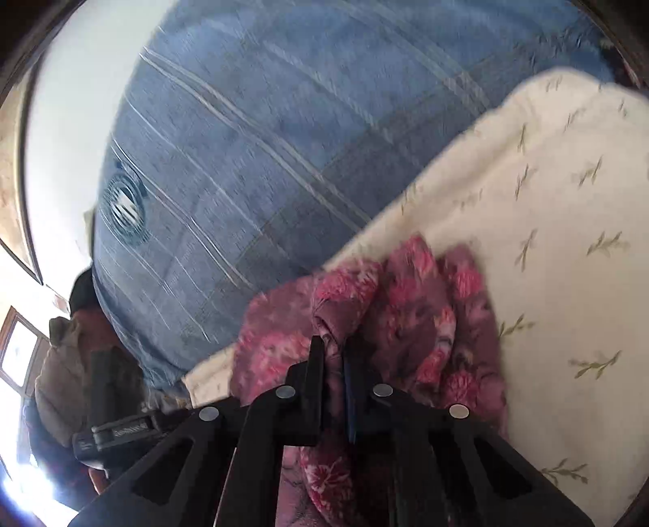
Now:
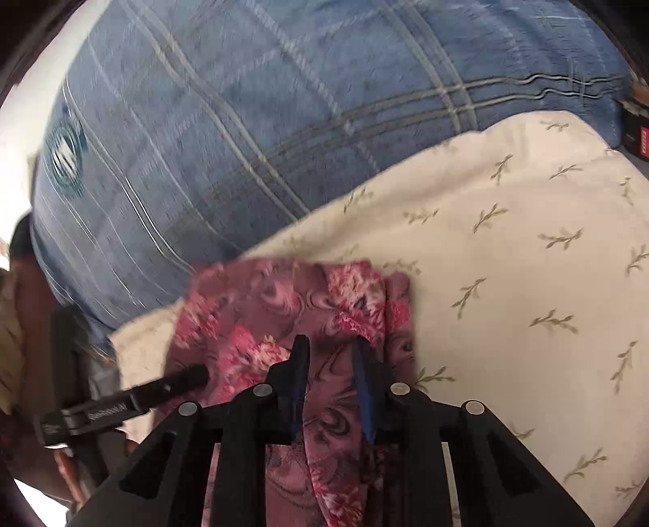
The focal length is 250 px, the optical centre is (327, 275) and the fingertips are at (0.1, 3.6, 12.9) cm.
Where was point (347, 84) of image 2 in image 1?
[374, 97]
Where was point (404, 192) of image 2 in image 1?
[449, 180]
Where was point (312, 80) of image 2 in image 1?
[345, 100]
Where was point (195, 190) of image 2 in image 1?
[262, 218]
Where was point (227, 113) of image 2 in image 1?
[280, 143]
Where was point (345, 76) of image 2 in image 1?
[371, 92]
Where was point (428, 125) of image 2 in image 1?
[451, 115]
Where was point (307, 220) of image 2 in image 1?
[370, 227]
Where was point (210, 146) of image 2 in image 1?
[270, 175]
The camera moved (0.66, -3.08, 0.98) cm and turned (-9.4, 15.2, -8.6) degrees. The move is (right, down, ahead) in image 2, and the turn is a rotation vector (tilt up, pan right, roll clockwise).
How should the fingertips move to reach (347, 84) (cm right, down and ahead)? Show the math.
In image 1: (374, 97)
Lens distortion: large, but it has little effect on this depth
With the camera's turn undone = (374, 97) rotated by (9.4, -15.2, 8.6) degrees = (341, 39)
Shift in y = 39 - 84 = -45 px
Pixels from centre = 39 - 275 = -236 px
Depth = (focal length * move down - pixels from centre * move ahead) / shift = (250 * (-3.08) - (-236) * 0.98) / (-45) = (-770 - (-231.28)) / (-45) = -538.72 / (-45) = 12.0 cm
Right of the camera: about 1.2 cm
Down from the camera: about -11.7 cm
From the fingertips = (right, down, depth) - fingertips = (1.2, -11.7, 12.0) - (0.1, 3.6, 12.9) = (1.1, -15.3, -0.9) cm
Would closing now pinch that exact spot? no
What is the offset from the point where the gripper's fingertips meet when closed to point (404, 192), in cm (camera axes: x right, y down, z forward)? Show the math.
In image 1: (449, 180)
Lens distortion: too large to triangulate
Depth: about 16.3 cm
Right of the camera: about 5.4 cm
Down from the camera: about -5.8 cm
From the fingertips = (right, down, depth) - fingertips = (5.4, -5.8, 16.3) - (0.1, 3.6, 12.9) = (5.3, -9.4, 3.4) cm
Would closing now pinch that exact spot? no
